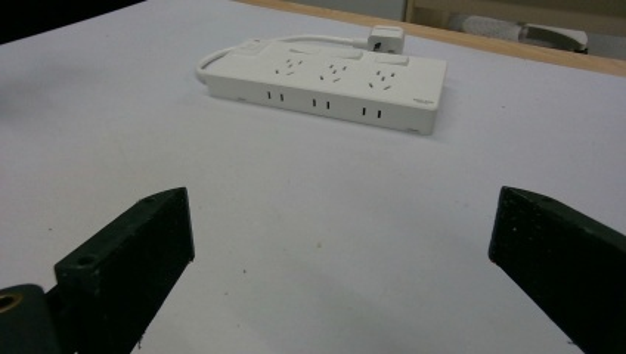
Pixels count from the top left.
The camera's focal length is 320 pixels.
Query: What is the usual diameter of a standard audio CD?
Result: 12 cm
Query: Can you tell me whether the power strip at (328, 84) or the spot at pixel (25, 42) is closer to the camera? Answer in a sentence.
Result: Of the power strip at (328, 84) and the spot at pixel (25, 42), the one in front from the camera's view is the power strip at (328, 84).
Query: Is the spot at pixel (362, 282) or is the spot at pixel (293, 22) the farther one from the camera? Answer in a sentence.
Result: Of the spot at pixel (362, 282) and the spot at pixel (293, 22), the one with the larger depth is the spot at pixel (293, 22).
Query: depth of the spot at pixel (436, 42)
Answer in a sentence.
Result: Seen from the camera, the spot at pixel (436, 42) lies at a depth of 0.379 meters.
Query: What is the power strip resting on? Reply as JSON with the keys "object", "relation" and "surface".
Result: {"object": "power strip", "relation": "on", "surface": "table"}
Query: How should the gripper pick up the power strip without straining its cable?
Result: Grip the body, not the cord
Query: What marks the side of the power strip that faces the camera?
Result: It has three pairs of narrow dark slots.
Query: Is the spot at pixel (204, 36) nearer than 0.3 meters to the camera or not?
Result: no
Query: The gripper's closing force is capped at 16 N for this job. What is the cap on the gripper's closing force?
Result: 16 N
